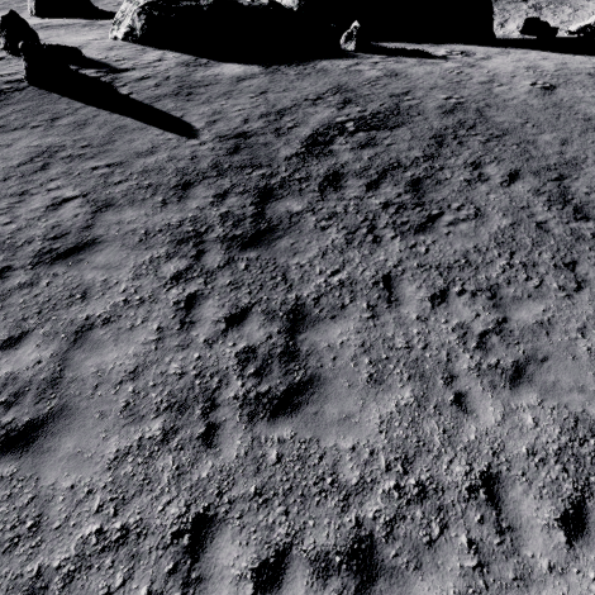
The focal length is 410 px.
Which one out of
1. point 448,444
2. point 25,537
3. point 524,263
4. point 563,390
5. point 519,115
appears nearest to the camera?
point 25,537

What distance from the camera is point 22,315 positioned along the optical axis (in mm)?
7329

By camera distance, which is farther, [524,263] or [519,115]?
[519,115]

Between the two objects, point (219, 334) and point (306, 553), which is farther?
point (219, 334)

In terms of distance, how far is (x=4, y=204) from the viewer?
30.8ft

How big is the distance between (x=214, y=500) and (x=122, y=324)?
3.68 meters

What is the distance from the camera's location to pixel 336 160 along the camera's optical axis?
12.0m

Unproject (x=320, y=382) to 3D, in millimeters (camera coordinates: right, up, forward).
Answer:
(367, -1455, 6989)

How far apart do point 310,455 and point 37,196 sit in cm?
915

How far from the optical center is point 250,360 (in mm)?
7174

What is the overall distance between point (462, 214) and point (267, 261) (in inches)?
205

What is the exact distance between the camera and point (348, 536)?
5.45m

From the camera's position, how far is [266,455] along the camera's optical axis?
6.06 metres

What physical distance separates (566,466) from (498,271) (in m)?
4.18

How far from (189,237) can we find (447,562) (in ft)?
24.7

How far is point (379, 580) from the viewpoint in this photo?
516cm

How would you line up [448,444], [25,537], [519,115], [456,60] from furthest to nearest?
[456,60]
[519,115]
[448,444]
[25,537]

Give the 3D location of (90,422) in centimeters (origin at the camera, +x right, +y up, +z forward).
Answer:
(-329, -198, 613)

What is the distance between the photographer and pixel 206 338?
7.40 meters

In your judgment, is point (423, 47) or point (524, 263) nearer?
point (524, 263)

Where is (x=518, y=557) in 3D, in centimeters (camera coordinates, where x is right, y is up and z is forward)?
(277, -331, 549)

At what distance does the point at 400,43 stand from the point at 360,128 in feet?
44.4

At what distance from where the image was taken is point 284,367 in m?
7.13
